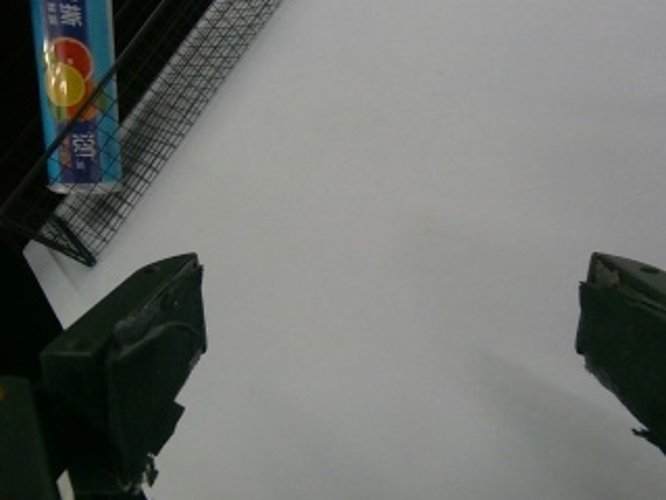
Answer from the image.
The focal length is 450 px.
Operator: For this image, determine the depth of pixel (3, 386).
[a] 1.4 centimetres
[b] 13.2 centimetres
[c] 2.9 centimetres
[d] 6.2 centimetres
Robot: [d] 6.2 centimetres
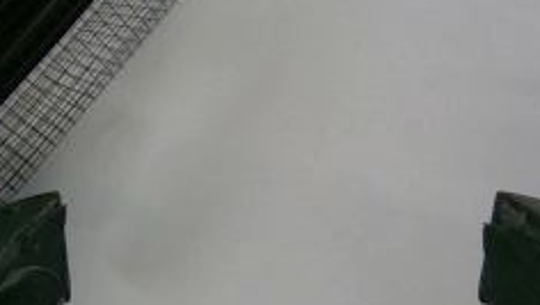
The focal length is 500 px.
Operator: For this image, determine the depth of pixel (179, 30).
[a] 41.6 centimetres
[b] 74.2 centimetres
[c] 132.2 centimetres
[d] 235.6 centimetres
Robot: [a] 41.6 centimetres
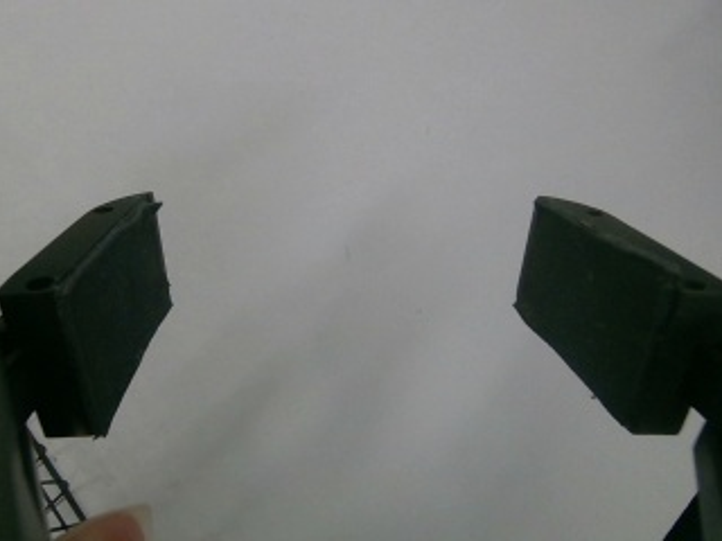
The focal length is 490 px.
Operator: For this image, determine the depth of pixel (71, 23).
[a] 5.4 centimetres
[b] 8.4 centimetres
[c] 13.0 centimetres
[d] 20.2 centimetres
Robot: [d] 20.2 centimetres
